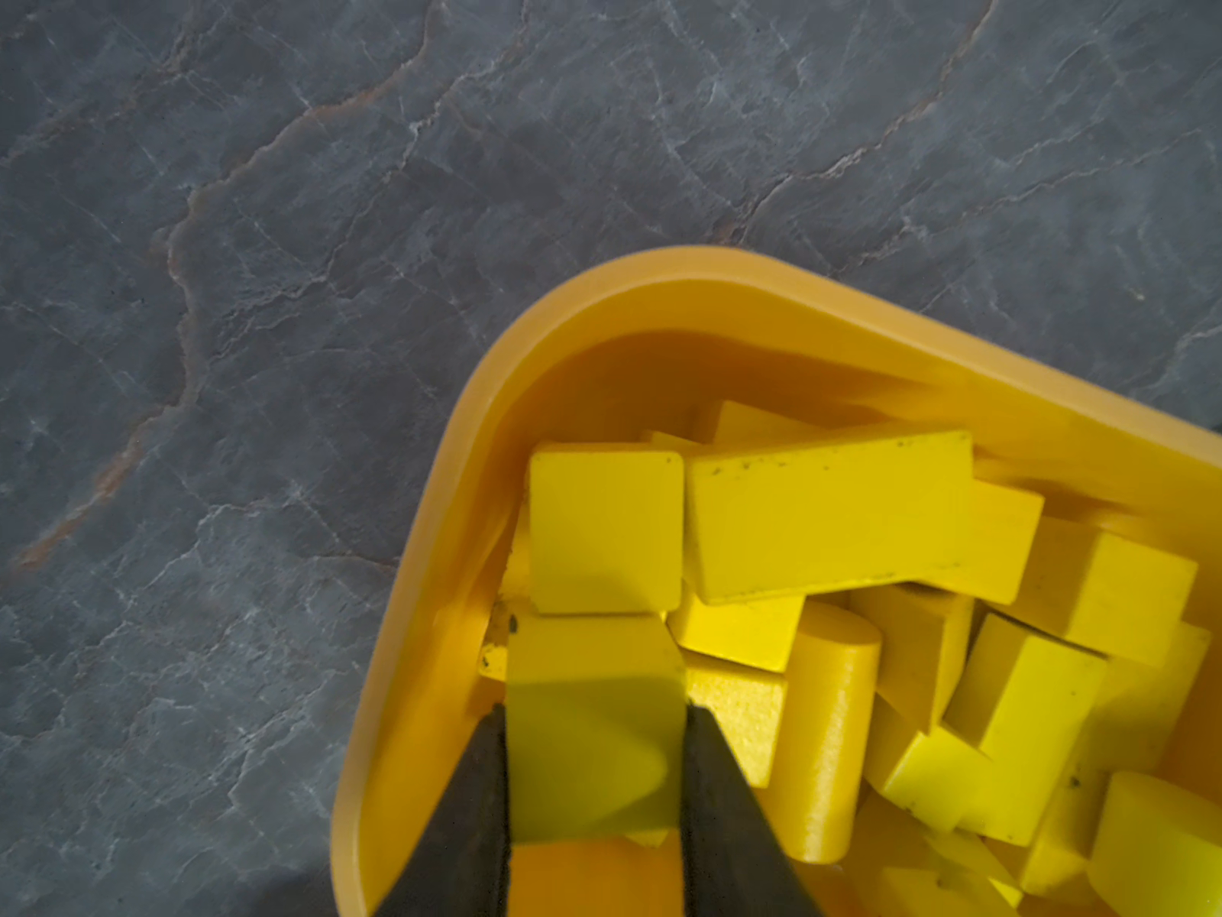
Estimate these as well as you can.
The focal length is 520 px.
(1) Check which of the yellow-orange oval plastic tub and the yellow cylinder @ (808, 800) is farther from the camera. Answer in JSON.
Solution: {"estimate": "yellow cylinder"}
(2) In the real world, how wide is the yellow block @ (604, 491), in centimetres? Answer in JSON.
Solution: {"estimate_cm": 3.1}
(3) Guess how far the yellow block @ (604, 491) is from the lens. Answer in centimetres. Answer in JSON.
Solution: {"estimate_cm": 10.4}
